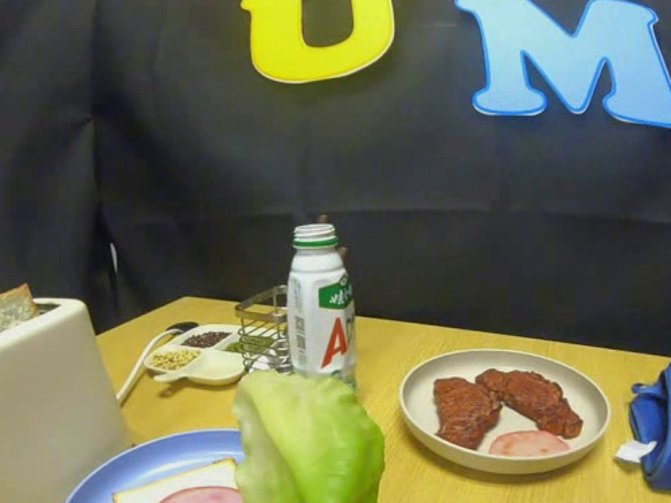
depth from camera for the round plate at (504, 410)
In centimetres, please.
38.9 centimeters.
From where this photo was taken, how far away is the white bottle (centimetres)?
38.6 centimeters.
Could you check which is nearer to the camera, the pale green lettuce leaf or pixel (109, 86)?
The pale green lettuce leaf.
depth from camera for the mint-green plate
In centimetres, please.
Not in view.
